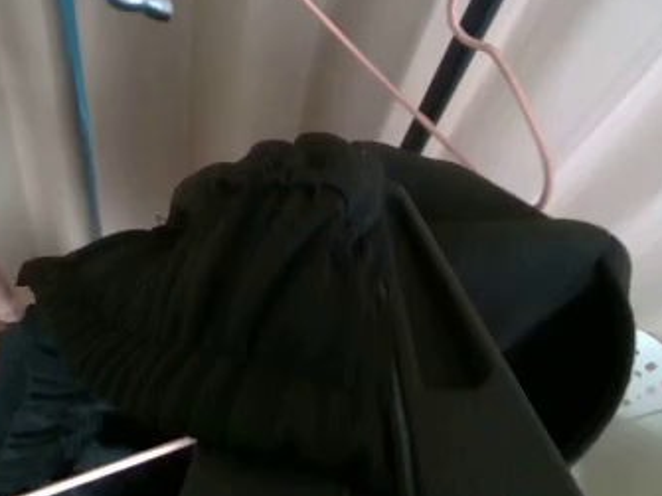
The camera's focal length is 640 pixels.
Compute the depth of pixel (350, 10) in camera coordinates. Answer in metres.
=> Approx. 0.672 metres.
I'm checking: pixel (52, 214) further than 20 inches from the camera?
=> Yep.
